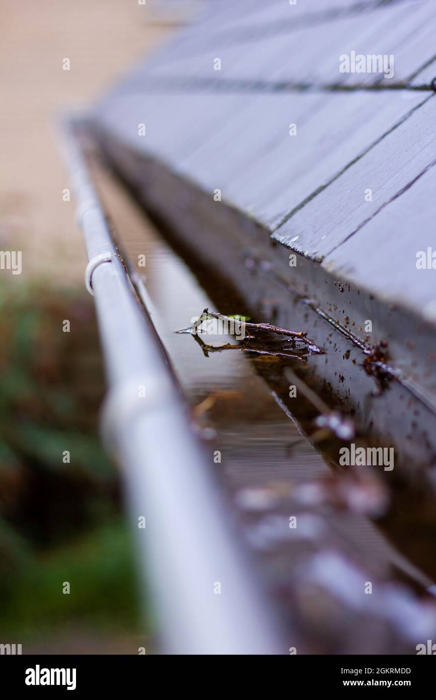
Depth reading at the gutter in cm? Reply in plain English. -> Close to 121cm.
